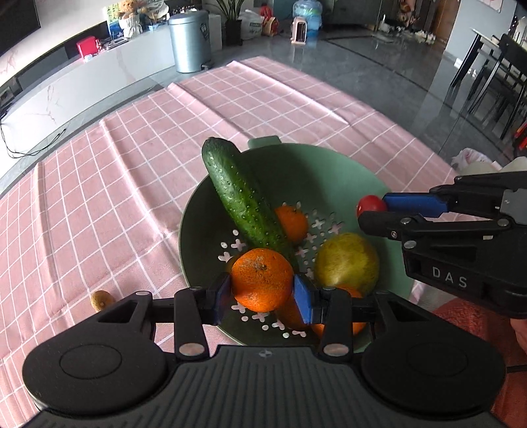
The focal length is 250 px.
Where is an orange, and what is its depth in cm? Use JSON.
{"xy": [262, 283], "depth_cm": 14.0}
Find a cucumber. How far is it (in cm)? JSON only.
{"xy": [242, 198], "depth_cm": 19.5}
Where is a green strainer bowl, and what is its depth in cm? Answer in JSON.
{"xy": [346, 171], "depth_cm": 23.9}
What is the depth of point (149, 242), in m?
0.263
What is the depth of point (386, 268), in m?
0.207
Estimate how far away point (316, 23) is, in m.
1.695
